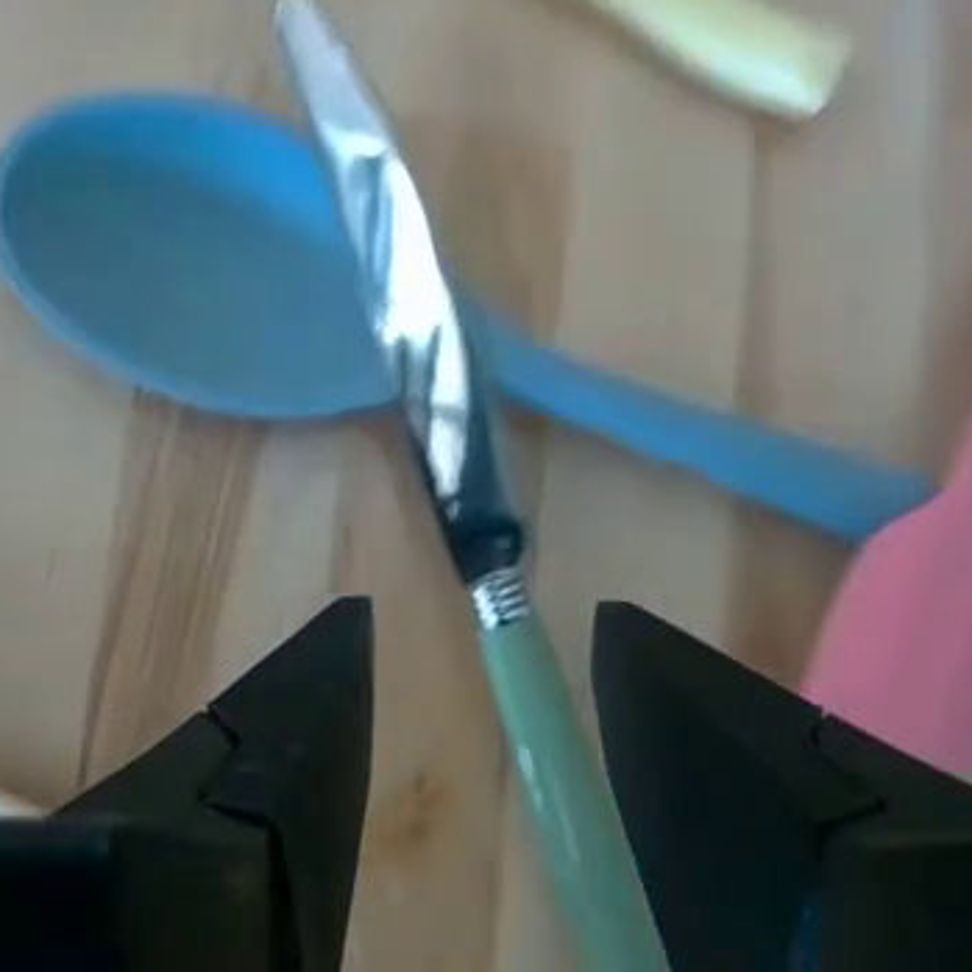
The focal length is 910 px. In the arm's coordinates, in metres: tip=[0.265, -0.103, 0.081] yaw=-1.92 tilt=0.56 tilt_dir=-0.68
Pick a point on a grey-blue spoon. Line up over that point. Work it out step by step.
Grey-blue spoon: at (190, 249)
Going straight down, the gripper lands at: (382, 637)
Error right in the picture ≈ -0.040 m
Error up in the picture ≈ 0.073 m
Picture right, in the arm's axes = (cos(yaw), sin(yaw)) = (cos(-1.92), sin(-1.92)) = (-0.342, -0.940)
Picture up, in the arm's axes = (-sin(yaw), cos(yaw)) = (0.940, -0.342)
Move = error right × picture right + error up × picture up = -0.040 × (-0.342, -0.940) + 0.073 × (0.940, -0.342) = (0.082, 0.013) m
Target = tip + move = (0.265, -0.103) + (0.082, 0.013) = (0.347, -0.090) m
Distance to move = √(0.082² + 0.013²) = 0.083 m
Lined up before the move (within 0.02 m)? 0.083 ≥ 0.02, so no
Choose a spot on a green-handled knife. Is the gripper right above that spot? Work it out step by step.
Green-handled knife: at (488, 572)
Going straight down, the gripper lands at: (382, 637)
Error right in the picture ≈ 0.017 m
Error up in the picture ≈ 0.012 m
Picture right, in the arm's axes = (cos(yaw), sin(yaw)) = (cos(-1.92), sin(-1.92)) = (-0.342, -0.940)
Picture up, in the arm's axes = (-sin(yaw), cos(yaw)) = (0.940, -0.342)
Move = error right × picture right + error up × picture up = 0.017 × (-0.342, -0.940) + 0.012 × (0.940, -0.342) = (0.005, -0.020) m
Target = tip + move = (0.265, -0.103) + (0.005, -0.020) = (0.270, -0.123) m
Distance to move = √(0.005² + (-0.020)²) = 0.021 m
Lined up (within 0.02 m)? 0.021 ≥ 0.02, so no
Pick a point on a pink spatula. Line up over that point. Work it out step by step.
Pink spatula: at (956, 538)
Going straight down, the gripper lands at: (382, 637)
Error right in the picture ≈ 0.113 m
Error up in the picture ≈ 0.020 m
Picture right, in the arm's axes = (cos(yaw), sin(yaw)) = (cos(-1.92), sin(-1.92)) = (-0.342, -0.940)
Picture up, in the arm's axes = (-sin(yaw), cos(yaw)) = (0.940, -0.342)
Move = error right × picture right + error up × picture up = 0.113 × (-0.342, -0.940) + 0.020 × (0.940, -0.342) = (-0.020, -0.113) m
Target = tip + move = (0.265, -0.103) + (-0.020, -0.113) = (0.245, -0.216) m
Distance to move = √((-0.020)² + (-0.113)²) = 0.115 m
Lined up before the move (within 0.02 m)? 0.115 ≥ 0.02, so no
